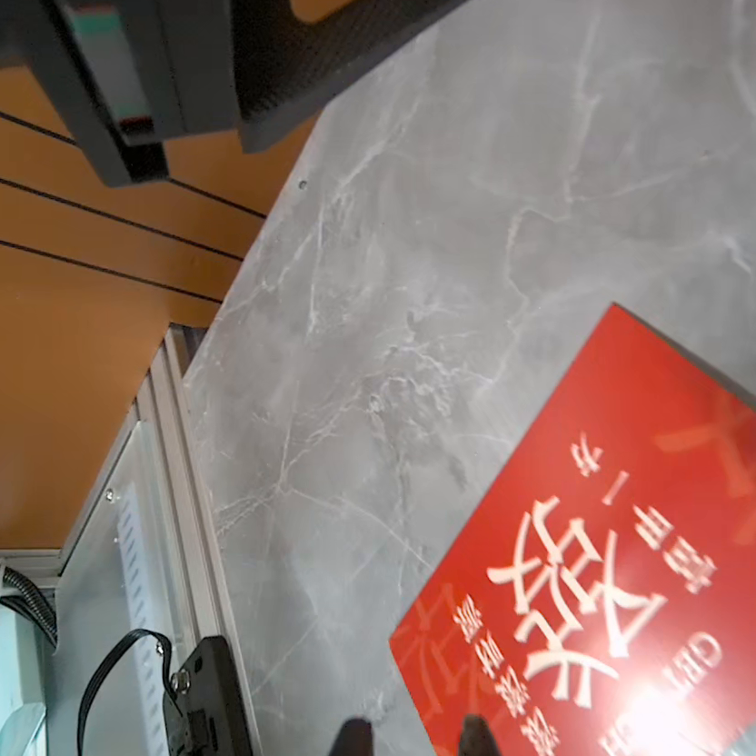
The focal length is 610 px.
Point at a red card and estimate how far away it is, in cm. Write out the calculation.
Position in the image: (663, 564)
Endpoints: (475, 510), (752, 721)
Span in pixels = √((752 − 475)² + (721 − 510)²) = 348 px
True span ≈ 9.3 cm
Distance = focal length × true span / span in pixels = 610 × 9.3 / 348 = 16.3 cm
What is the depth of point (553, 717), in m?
0.178
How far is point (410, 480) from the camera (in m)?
0.236
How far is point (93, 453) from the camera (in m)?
0.507
